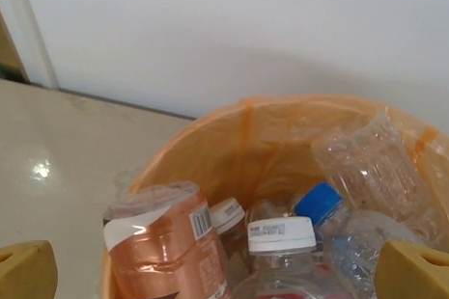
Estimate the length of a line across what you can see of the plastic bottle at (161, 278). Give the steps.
Real size ≈ 5.7 cm
Edge pixels: (119, 290), (224, 261)
Apparent size = √((224 − 119)² + (290 − 261)²) = 109 px
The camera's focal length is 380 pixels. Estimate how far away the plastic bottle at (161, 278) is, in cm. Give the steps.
Depth = focal length × real size ÷ apparent size = 380 × 5.7 ÷ 109 = 19.9 cm
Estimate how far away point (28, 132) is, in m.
0.637
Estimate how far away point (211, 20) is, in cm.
53.8
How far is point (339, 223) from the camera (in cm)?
23.3
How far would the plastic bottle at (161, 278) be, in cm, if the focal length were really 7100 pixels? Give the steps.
Depth = focal length × real size ÷ apparent size = 7100 × 5.7 ÷ 109 = 371.3 cm
